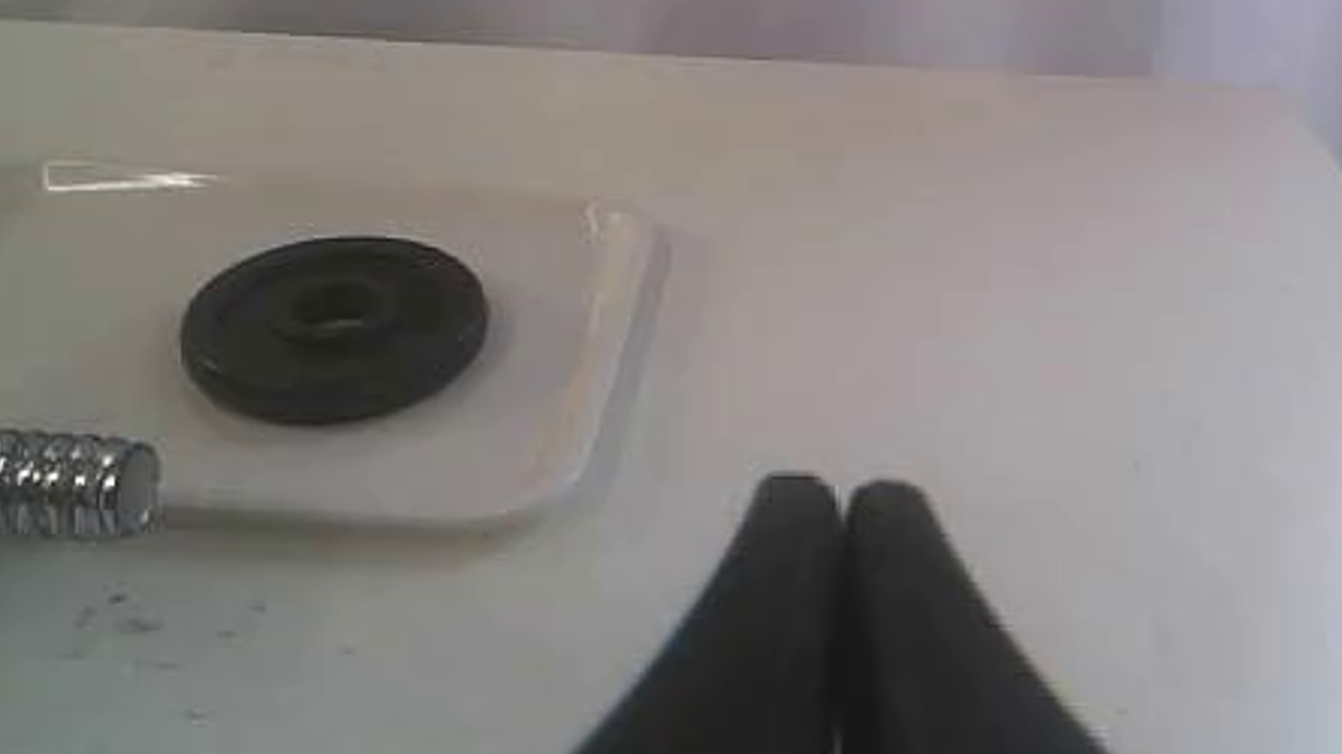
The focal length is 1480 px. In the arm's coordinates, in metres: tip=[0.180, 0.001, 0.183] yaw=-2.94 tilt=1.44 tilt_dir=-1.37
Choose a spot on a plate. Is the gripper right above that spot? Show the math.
Plate: at (336, 324)
Going straight down, the gripper lands: below the picture
Offset right in the picture ≈ -0.155 m
Offset up in the picture ≈ 0.315 m
Picture right, in the arm's axes = (cos(yaw), sin(yaw)) = (cos(-2.94), sin(-2.94)) = (-0.980, -0.200)
Picture up, in the arm's axes = (-sin(yaw), cos(yaw)) = (0.200, -0.980)
Move = offset right * picture right + offset up * picture up = -0.155 * (-0.980, -0.200) + 0.315 * (0.200, -0.980) = (0.215, -0.278) m
New position = tip + move = (0.180, 0.001) + (0.215, -0.278) = (0.395, -0.277) m
Distance to move = sqrt(0.215^2 + (-0.278)^2) = 0.351 m
Lined up (within 0.02 m)? 0.351 >= 0.02, so no
